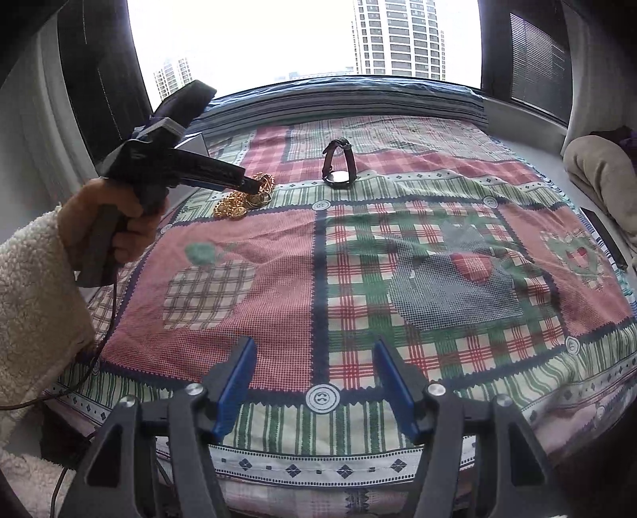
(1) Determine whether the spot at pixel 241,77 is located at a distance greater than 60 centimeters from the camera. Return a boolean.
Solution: True
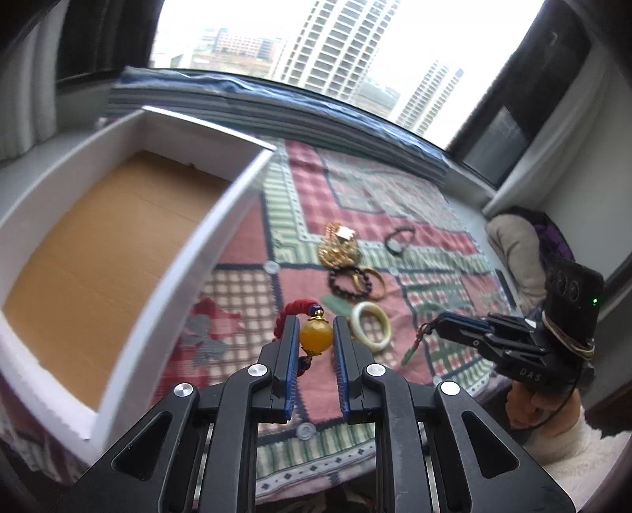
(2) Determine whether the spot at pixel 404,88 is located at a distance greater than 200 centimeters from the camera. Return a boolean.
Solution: False
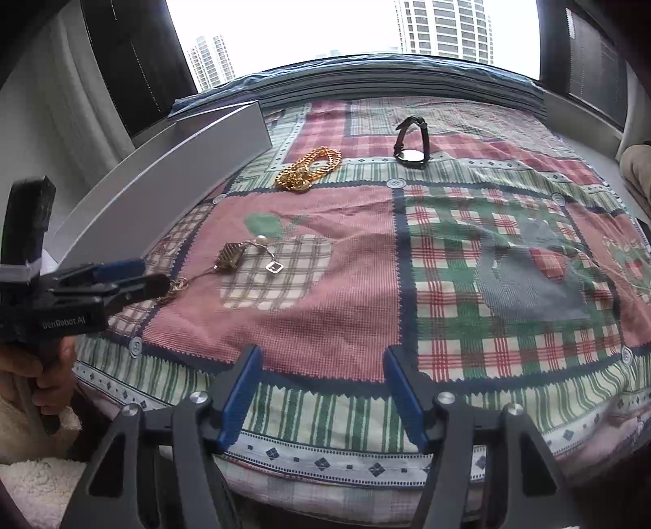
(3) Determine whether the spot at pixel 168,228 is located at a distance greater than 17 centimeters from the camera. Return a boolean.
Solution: True
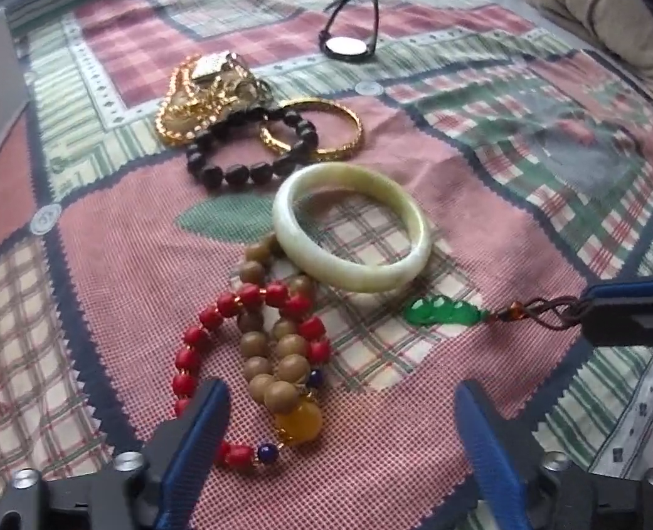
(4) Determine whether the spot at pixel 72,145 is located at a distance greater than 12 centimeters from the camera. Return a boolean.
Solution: True
